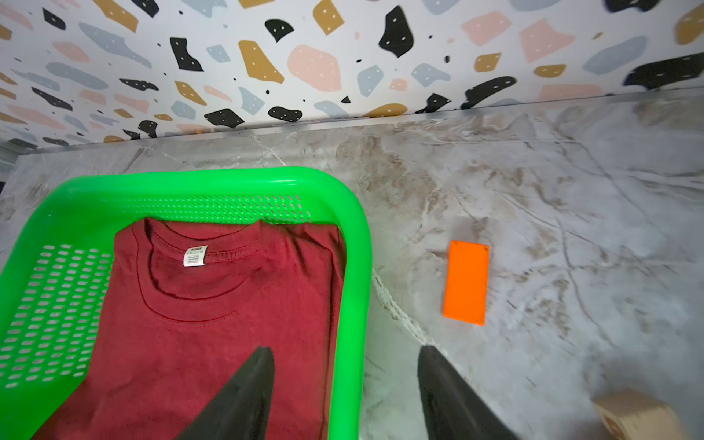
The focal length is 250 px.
From the wrist camera, does the dark red t-shirt near (x=187, y=321) show up left or right of the gripper? I'd say left.
How far forward must the end effector still travel before its fingertips come level with the dark red t-shirt near (x=187, y=321)? 11.0 cm.
